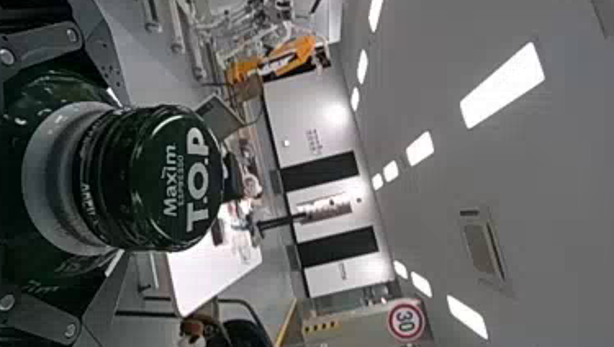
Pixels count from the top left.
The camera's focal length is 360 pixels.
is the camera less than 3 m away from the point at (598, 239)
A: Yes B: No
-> A: Yes
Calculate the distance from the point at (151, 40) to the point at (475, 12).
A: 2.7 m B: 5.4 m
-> A: 2.7 m
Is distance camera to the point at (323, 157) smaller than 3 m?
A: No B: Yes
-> A: No
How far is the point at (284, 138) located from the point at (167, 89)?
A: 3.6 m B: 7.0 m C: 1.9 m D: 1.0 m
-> A: 3.6 m
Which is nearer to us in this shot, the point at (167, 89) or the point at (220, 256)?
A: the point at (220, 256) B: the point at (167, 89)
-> A: the point at (220, 256)
